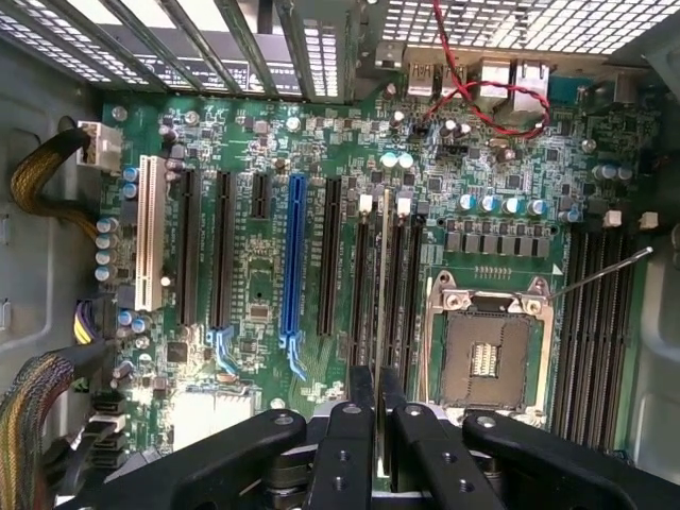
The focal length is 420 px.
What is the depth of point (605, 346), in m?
0.24
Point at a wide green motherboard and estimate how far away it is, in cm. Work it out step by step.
Pixel: (315, 220)
Edges: (107, 275), (568, 259)
Span in pixels = sqrt((568 - 107)^2 + (275 - 259)^2) = 461 px
Actual span ≈ 26.7 cm
Depth = focal length * actual span / span in pixels = 420 * 26.7 / 461 = 24.3 cm
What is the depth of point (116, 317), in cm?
24.0
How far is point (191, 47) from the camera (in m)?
0.18
